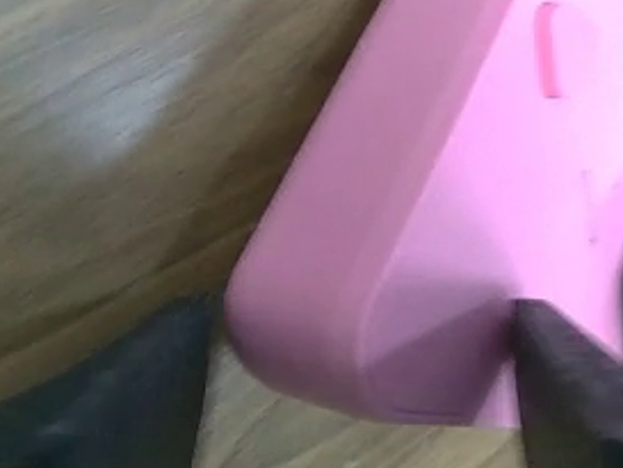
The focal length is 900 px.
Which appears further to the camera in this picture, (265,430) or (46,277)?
(265,430)

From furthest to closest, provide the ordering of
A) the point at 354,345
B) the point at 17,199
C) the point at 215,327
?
the point at 215,327, the point at 17,199, the point at 354,345

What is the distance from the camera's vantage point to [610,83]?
0.159 metres

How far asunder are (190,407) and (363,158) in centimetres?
4.7

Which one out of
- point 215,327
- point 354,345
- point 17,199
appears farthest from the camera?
point 215,327

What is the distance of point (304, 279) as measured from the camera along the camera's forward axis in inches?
5.18

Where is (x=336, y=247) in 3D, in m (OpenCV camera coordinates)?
(0.004, 0.002, 0.131)

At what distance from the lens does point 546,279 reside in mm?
154

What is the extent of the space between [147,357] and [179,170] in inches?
1.95

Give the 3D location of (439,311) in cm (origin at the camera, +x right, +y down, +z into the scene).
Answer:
(2.0, 1.2, 13.6)

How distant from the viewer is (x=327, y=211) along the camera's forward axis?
0.446 feet

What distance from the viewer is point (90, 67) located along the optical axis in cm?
14.9

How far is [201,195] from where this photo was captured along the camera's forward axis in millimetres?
163

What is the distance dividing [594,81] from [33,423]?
0.361ft

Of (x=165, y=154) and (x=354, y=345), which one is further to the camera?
(x=165, y=154)

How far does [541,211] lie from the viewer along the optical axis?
150 millimetres

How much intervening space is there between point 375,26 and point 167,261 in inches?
2.18

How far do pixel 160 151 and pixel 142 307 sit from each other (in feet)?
0.091

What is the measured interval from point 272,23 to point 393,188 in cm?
4.9

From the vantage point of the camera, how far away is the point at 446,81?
0.137 meters

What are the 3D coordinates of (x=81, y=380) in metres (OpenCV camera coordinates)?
(-0.027, 0.017, 0.109)

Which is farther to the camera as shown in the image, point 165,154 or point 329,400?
point 165,154

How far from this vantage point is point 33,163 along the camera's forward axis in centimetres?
14.7
